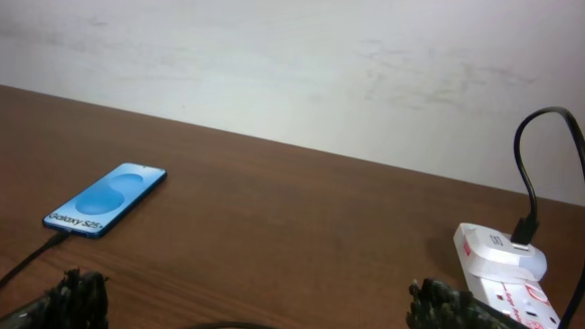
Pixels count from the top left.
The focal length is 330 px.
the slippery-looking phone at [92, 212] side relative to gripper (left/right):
Left
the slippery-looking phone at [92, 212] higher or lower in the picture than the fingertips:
Higher
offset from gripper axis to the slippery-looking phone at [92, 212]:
Left 21 centimetres; down 13 centimetres
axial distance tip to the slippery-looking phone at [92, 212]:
25 centimetres
